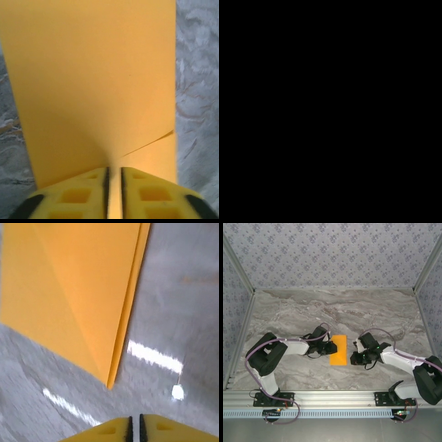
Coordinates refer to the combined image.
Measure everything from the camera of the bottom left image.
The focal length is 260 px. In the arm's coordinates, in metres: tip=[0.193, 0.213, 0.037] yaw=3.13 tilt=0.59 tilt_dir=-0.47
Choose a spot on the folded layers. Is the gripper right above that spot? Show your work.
Folded layers: at (73, 270)
Going straight down, the gripper lands at: (167, 397)
Offset right in the picture ≈ -0.049 m
Offset up in the picture ≈ 0.057 m
Picture right, in the arm's axes = (cos(yaw), sin(yaw)) = (cos(3.13), sin(3.13)) = (-1.000, 0.012)
Picture up, in the arm's axes = (-sin(yaw), cos(yaw)) = (-0.012, -1.000)
Move = offset right × picture right + offset up × picture up = -0.049 × (-1.000, 0.012) + 0.057 × (-0.012, -1.000) = (0.048, -0.058) m
New position = tip + move = (0.193, 0.213) + (0.048, -0.058) = (0.241, 0.155) m
Length of the move = √(0.048² + (-0.058)²) = 0.075 m
Lined up (within 0.02 m)? 0.075 ≥ 0.02, so no
